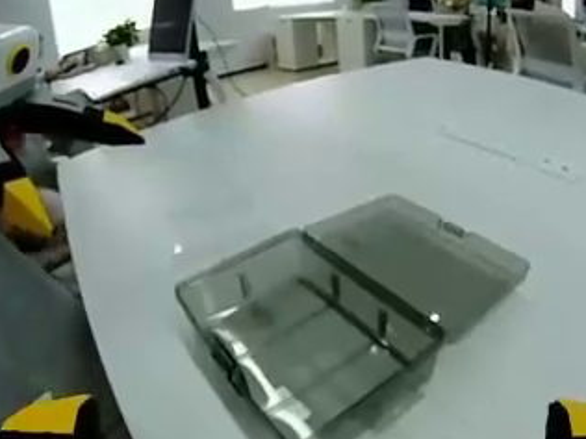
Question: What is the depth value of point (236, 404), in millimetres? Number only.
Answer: 239

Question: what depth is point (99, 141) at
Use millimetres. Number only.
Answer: 327

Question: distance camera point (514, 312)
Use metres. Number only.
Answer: 0.270

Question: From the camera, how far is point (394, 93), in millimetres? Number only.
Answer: 825

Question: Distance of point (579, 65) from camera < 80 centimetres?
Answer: no

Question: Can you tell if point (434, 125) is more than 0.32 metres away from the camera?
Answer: yes

